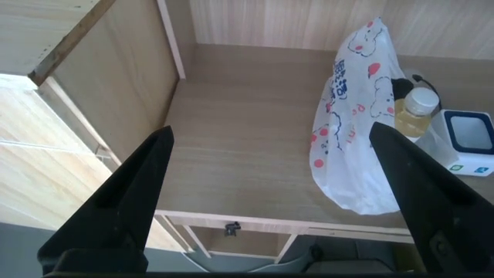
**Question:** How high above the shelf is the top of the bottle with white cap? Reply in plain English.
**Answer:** Its top is 0.176 meters up.

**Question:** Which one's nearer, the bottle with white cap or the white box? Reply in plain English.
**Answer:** The bottle with white cap is nearer.

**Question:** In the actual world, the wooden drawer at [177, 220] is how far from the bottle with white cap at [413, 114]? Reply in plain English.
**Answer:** About 0.464 meters, straight-line.

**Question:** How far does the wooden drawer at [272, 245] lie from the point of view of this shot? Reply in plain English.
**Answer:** Depth: 0.985 meters.

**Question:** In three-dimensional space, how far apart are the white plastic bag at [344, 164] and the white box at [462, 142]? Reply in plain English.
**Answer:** About 0.234 meters, straight-line.

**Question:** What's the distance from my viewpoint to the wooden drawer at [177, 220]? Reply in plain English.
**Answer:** Maybe 0.534 meters.

